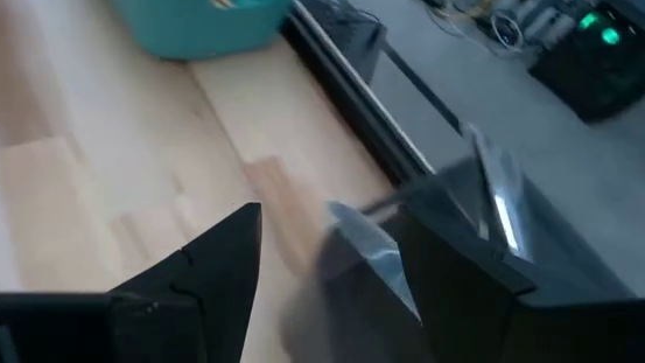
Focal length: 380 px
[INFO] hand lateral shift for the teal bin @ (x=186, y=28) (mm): 87 left
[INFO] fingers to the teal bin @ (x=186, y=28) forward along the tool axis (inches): 7
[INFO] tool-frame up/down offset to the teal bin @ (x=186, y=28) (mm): 44 up
